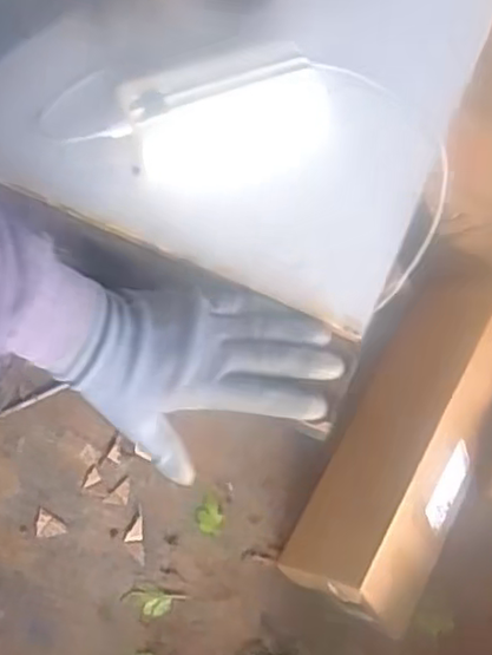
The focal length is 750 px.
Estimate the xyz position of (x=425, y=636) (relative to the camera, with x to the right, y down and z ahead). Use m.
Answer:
(0.255, 0.439, 1.141)

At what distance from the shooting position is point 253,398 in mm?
467

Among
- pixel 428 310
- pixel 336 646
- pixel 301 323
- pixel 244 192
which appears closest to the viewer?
pixel 301 323

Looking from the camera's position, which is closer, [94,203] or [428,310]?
[94,203]

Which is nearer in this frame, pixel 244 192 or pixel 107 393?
pixel 107 393

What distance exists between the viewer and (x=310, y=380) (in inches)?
18.93

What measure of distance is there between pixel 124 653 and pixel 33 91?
86.8cm

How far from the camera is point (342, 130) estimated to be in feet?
1.831

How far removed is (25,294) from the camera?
1.371 ft

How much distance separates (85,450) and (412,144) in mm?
844

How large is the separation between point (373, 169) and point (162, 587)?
817 millimetres

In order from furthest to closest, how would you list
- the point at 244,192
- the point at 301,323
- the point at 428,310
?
the point at 428,310, the point at 244,192, the point at 301,323

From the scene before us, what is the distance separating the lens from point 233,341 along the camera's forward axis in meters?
0.479

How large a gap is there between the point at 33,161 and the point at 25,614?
845mm

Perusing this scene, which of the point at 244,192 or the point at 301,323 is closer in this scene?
the point at 301,323

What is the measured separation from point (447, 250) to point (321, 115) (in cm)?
80.6

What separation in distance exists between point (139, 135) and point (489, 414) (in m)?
0.886

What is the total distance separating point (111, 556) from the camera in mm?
1179

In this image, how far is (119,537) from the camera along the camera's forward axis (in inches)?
46.47

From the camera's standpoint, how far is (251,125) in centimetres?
54.0

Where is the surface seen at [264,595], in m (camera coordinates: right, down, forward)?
(0.026, 0.387, 1.140)

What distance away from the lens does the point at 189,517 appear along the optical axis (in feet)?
3.896

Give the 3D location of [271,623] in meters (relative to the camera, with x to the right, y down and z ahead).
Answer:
(0.035, 0.422, 1.130)
